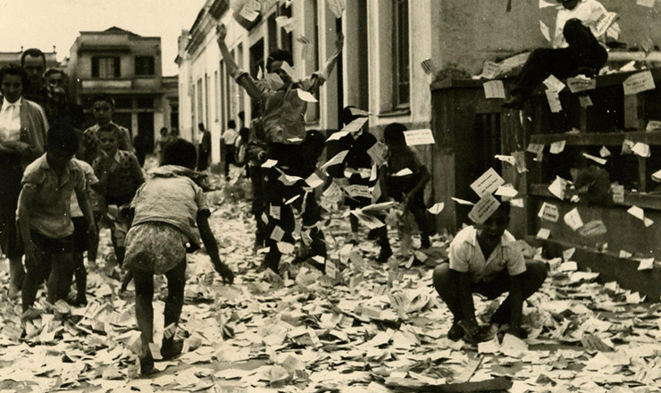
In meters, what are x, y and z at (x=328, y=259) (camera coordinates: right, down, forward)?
(-0.02, 0.58, 8.89)

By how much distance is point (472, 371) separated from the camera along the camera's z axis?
511cm

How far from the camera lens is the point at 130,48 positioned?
6675 cm

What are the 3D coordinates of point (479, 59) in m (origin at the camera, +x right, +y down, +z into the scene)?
(1.76, -1.63, 11.38)

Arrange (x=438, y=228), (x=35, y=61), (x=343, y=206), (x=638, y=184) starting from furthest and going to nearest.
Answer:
(x=343, y=206), (x=438, y=228), (x=35, y=61), (x=638, y=184)

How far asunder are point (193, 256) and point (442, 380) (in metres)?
5.78

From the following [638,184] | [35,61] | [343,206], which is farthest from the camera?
[343,206]

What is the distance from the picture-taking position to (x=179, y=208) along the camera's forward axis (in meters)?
5.55

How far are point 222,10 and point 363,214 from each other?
21.8m

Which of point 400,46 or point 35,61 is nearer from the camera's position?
point 35,61

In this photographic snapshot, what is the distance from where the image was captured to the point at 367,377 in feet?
17.0

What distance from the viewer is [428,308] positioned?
6969mm

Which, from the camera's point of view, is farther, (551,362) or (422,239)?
(422,239)

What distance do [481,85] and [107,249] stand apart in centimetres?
478

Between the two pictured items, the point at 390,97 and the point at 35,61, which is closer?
the point at 35,61

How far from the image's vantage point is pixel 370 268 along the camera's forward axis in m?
8.96

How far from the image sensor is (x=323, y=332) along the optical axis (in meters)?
6.18

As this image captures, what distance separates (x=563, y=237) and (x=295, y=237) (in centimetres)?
371

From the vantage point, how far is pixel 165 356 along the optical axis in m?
5.70

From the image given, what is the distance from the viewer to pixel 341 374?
5.25 meters

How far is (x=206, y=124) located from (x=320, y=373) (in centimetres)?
3295

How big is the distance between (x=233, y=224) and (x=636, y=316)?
808 centimetres

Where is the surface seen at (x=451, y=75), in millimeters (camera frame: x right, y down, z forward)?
(1426, -1426, 11297)
